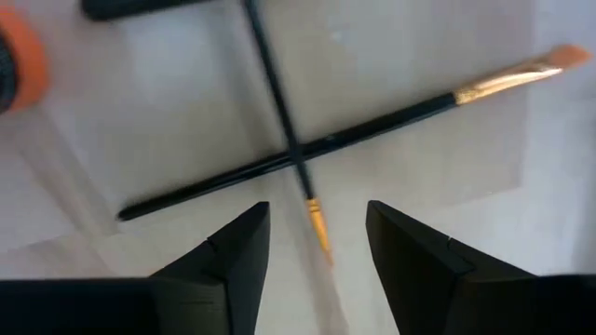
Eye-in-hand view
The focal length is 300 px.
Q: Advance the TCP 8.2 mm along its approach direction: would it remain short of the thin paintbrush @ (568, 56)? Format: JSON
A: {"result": true}
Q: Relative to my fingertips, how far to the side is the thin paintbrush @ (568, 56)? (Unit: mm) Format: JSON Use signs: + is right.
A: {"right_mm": 87}
